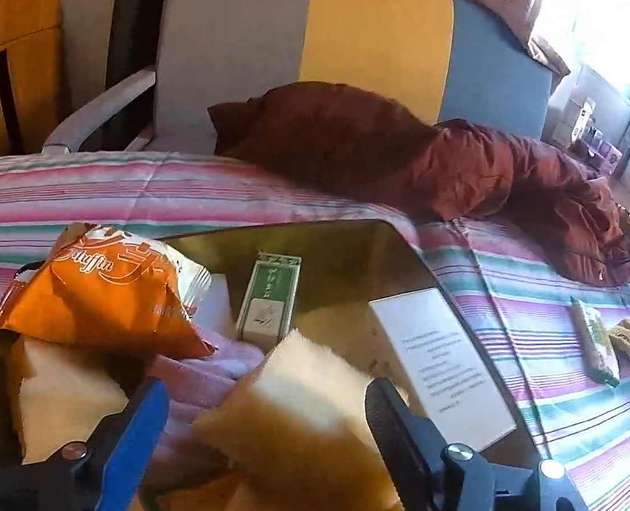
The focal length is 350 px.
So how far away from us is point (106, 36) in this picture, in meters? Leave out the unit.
0.870
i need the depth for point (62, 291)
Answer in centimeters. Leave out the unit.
13.2
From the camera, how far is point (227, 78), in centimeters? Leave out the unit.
78.6
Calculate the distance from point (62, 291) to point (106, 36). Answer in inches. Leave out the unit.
48.3
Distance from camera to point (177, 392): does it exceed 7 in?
No
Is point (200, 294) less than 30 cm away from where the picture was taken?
Yes
